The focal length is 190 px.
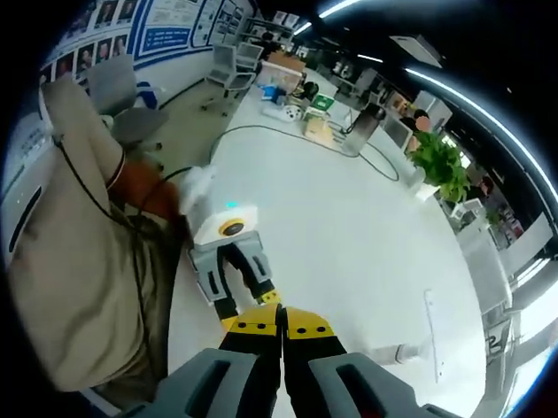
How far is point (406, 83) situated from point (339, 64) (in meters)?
1.96

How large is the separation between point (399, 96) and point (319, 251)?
5.55 meters

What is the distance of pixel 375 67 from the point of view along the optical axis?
11.883ft

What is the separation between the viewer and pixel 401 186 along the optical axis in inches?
28.69

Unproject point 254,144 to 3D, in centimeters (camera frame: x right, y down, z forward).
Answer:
(-6.9, -18.0, 50.6)

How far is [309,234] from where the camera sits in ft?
1.21

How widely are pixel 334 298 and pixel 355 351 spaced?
108 millimetres

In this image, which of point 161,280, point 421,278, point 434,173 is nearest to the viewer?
point 161,280

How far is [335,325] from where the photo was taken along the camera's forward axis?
0.851 ft

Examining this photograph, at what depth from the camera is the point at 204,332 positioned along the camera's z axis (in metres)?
0.20

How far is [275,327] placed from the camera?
7.4 centimetres

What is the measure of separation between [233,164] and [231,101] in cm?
262.7

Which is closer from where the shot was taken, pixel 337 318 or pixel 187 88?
pixel 337 318

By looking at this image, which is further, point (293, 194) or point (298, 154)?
point (298, 154)

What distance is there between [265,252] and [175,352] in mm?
215

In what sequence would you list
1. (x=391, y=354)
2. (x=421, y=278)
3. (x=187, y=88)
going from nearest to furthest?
(x=391, y=354), (x=421, y=278), (x=187, y=88)

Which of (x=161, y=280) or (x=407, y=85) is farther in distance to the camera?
(x=407, y=85)

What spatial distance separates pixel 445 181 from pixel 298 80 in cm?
91.4

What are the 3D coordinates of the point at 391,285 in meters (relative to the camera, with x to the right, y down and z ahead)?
(0.258, 0.175, 0.350)

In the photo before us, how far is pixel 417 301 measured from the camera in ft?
1.12

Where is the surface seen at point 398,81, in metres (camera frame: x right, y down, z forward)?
(3.199, -3.573, 3.521)

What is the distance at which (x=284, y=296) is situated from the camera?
27.1cm

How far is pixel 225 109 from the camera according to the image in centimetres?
223.7
